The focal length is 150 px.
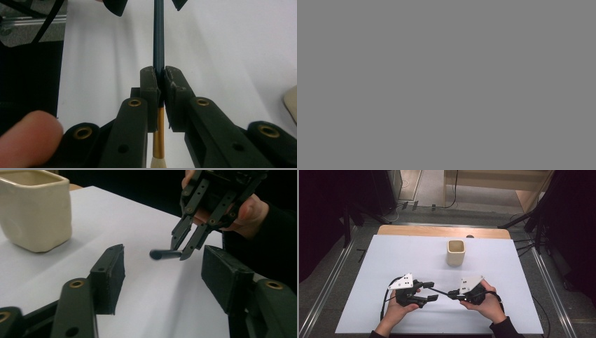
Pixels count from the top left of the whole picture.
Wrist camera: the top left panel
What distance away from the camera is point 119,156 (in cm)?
4.6

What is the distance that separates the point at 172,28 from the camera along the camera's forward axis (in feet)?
0.913

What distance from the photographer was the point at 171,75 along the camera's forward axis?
0.299 ft

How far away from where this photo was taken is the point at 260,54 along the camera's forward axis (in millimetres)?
261

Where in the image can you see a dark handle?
(159, 34)

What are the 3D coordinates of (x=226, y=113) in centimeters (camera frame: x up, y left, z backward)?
(-4.0, -10.7, -20.7)

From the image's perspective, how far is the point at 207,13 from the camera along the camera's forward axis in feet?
0.997

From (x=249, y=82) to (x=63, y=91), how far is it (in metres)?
0.272

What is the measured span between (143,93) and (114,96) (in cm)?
13.7

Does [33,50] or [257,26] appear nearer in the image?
[33,50]

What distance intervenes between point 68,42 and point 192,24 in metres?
0.223

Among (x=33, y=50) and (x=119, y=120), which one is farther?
(x=33, y=50)

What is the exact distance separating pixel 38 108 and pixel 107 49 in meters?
0.128

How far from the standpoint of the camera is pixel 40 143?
0.050 m

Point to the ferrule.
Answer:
[159,133]

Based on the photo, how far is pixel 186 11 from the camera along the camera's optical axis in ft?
0.995

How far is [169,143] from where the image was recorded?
0.183 m

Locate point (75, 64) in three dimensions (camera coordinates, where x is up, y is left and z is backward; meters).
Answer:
(0.029, 0.109, -0.227)

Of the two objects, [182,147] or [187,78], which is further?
[187,78]
